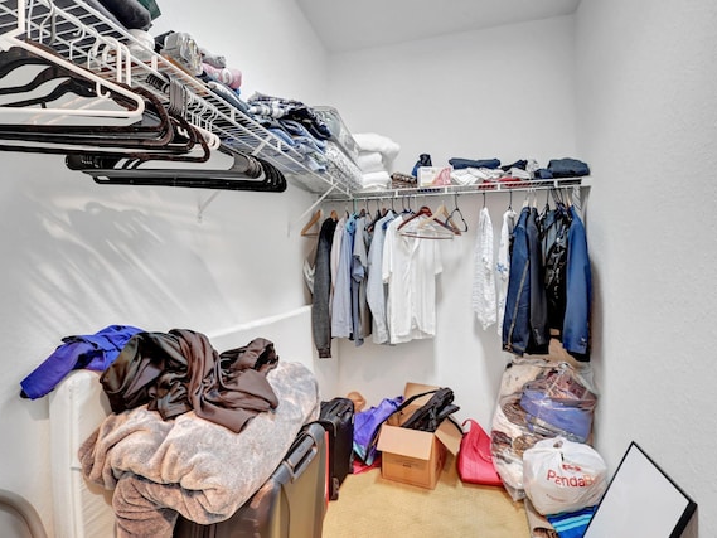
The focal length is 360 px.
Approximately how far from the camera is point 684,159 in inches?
47.8

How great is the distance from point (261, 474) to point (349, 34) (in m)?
2.97

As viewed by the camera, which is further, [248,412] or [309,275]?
[309,275]

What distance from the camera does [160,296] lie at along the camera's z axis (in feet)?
4.18

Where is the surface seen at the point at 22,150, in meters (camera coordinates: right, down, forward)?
(-0.58, -0.20, 0.62)

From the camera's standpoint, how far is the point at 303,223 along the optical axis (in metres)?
2.48

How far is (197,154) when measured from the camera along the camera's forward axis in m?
1.41

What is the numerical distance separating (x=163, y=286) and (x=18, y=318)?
1.51 ft

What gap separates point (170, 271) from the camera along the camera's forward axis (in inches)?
51.9

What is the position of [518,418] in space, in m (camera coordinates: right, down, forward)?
(0.97, 0.91, 2.21)

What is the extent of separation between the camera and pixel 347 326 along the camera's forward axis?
238 centimetres

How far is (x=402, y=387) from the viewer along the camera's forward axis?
9.33 feet

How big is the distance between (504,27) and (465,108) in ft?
2.03

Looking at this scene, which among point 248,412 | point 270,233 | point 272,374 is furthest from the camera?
point 270,233

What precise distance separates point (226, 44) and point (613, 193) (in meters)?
1.99

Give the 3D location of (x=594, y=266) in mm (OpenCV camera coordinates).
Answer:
(1355, -14, 2113)

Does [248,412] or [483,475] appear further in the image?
[483,475]

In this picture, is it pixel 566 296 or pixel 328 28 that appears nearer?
pixel 566 296

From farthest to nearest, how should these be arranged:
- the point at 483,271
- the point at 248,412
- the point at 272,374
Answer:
the point at 483,271, the point at 272,374, the point at 248,412

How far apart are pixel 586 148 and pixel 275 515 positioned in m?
2.51

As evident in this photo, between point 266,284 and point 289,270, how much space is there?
313mm

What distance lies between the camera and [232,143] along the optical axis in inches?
53.9

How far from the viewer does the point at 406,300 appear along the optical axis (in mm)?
2462
